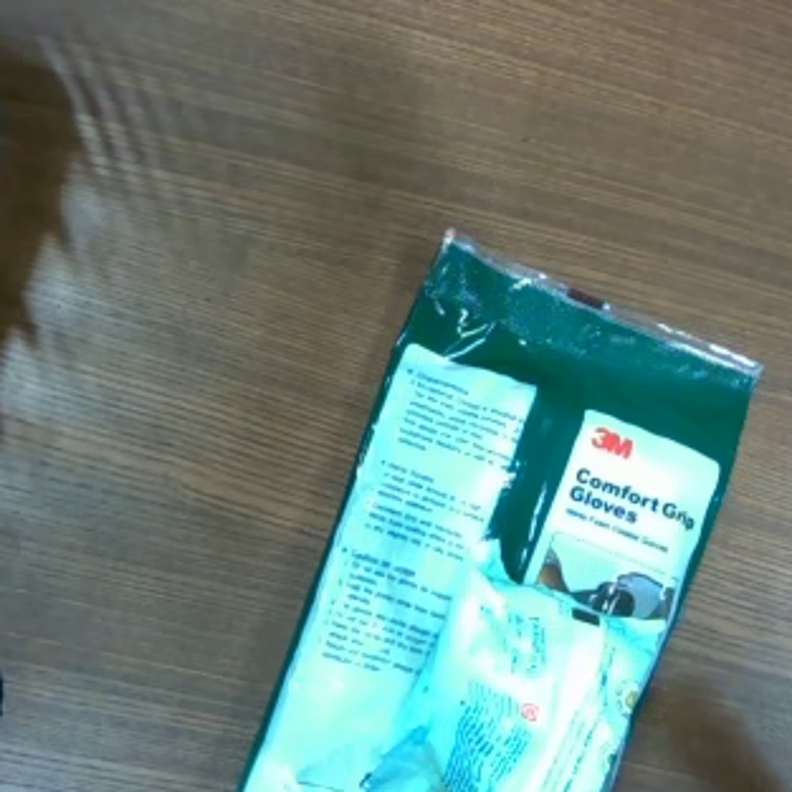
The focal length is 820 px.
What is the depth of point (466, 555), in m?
0.292
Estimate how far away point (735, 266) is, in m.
0.336
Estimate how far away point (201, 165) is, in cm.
31.2
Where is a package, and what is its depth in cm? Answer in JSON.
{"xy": [545, 454], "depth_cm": 30.0}
